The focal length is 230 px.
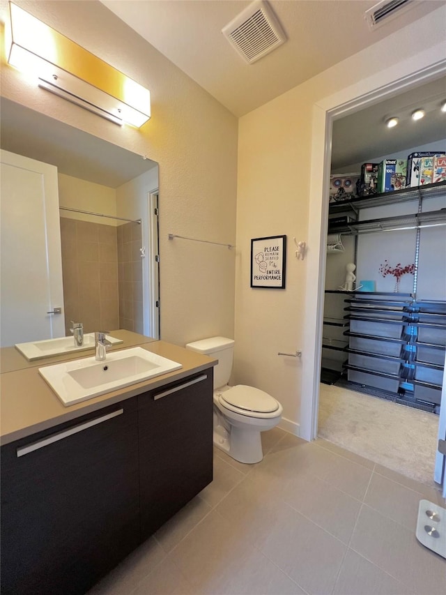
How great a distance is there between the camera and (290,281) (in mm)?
1908

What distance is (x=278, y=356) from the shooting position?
202 centimetres

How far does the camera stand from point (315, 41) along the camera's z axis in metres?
1.43

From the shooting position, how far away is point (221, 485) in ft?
4.79

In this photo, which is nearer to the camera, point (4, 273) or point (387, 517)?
point (4, 273)

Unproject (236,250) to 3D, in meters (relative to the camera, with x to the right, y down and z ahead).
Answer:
(0.13, -0.46, 2.27)

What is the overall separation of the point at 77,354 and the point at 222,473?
1.21m

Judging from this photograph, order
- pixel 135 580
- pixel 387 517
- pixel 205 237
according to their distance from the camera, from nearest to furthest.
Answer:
pixel 135 580 < pixel 387 517 < pixel 205 237

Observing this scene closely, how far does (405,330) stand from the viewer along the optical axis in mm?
2482

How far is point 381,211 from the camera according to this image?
2.70 m

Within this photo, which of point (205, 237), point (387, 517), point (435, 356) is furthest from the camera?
point (435, 356)

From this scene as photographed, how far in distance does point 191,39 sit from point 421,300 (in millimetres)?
2926

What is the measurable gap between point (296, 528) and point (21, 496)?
1256mm

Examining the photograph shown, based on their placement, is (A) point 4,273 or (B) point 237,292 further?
(B) point 237,292

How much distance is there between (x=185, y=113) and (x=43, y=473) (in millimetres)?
2180

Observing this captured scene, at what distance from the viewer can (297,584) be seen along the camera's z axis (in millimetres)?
978

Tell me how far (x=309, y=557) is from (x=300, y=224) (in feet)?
6.35

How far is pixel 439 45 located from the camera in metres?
1.27

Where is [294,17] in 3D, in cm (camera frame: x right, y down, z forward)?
(40, -156, 130)

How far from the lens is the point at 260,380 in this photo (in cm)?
216

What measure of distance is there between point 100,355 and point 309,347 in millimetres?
1440

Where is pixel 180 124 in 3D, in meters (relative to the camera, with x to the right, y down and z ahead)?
(-0.31, -1.26, 1.70)

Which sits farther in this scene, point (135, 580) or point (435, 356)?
point (435, 356)
